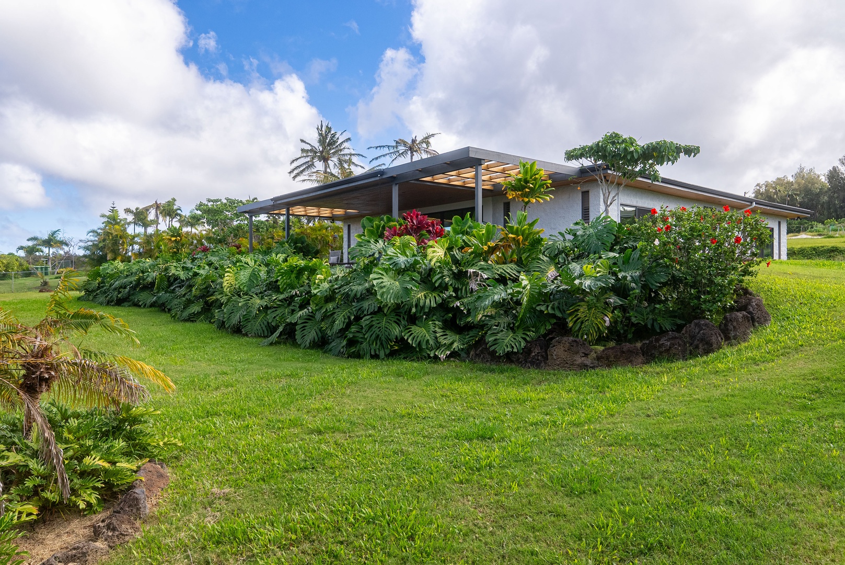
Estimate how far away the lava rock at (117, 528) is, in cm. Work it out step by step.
Edges: (93, 526), (141, 530)
Actual size ≈ 24.4 cm
Apparent size = √((141 - 93)² + (530 - 526)²) = 48 px
Focal length ≈ 500 px
Distance from the camera = focal length × actual size / apparent size = 500 × 24.4 / 48 = 254.2 cm
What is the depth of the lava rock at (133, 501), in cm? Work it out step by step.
Edges: (112, 508), (148, 508)
Actual size ≈ 18.9 cm
Apparent size = 148 - 112 = 36 px
Distance from the camera = focal length × actual size / apparent size = 500 × 18.9 / 36 = 262.5 cm
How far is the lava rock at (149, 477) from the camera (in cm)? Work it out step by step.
Edges: (165, 466), (145, 491)
Actual size ≈ 19.1 cm
Apparent size = √((165 - 145)² + (491 - 466)²) = 32 px
Distance from the camera = focal length × actual size / apparent size = 500 × 19.1 / 32 = 298.4 cm
